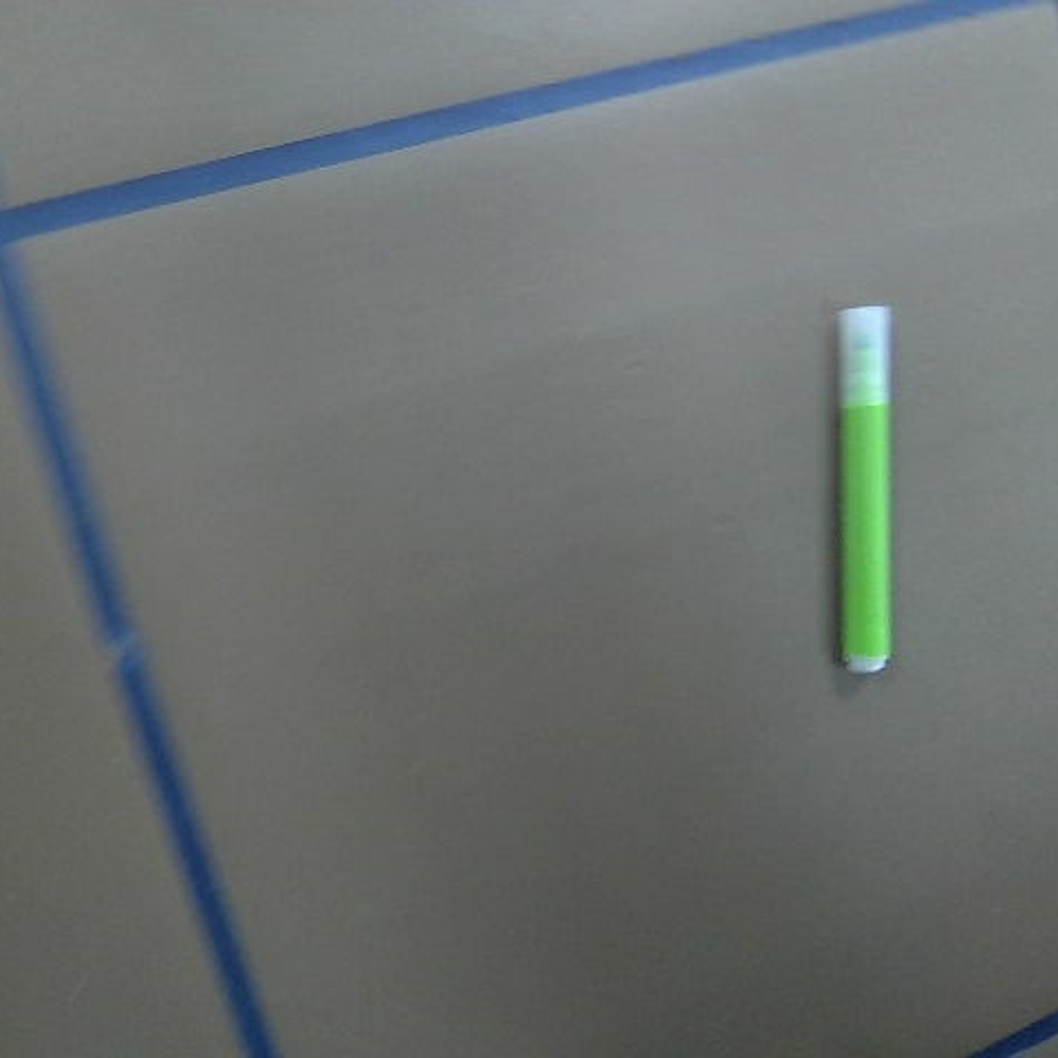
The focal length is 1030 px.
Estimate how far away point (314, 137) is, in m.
0.339
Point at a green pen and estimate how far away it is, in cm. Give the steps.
Location: (869, 492)
Opposite edges: (864, 307), (864, 673)
Size in the image = 673 - 307 = 366 px
Real size ≈ 13.7 cm
Depth = focal length × real size / size in the image = 1030 × 13.7 / 366 = 38.6 cm
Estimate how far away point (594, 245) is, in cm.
36.1
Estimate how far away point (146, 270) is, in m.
0.328
